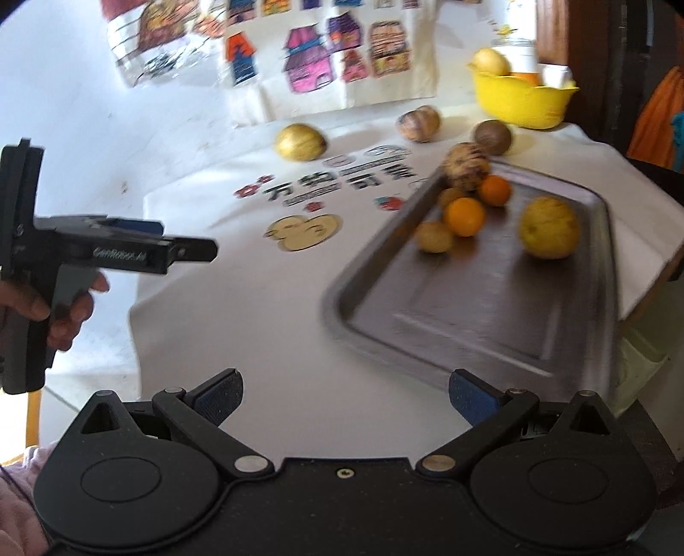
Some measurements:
Query: Estimate the depth separation of the spot at pixel [204, 303] relative to the spot at pixel [281, 387].
Result: 2.2 in
Query: Estimate the depth separation of the spot at pixel [92, 322] relative to the spot at pixel [502, 207].
Result: 10.0 in
Query: Estimate the depth separation of the spot at pixel [101, 380] relative to the spot at pixel [125, 124].
Result: 11.9 in
Query: Next, the distance between the spot at pixel [101, 380] and the spot at pixel [502, 207].
Result: 36.2 in
Query: Could you work out the distance between the spot at pixel [125, 124] and the spot at pixel [204, 303]?
Result: 13.2 in
Query: How far is it from the spot at pixel [281, 387] over to the spot at pixel [92, 322]?
Result: 24.5 in
Query: I'd like the distance from the camera to the spot at pixel [208, 306].
Result: 9.7 in
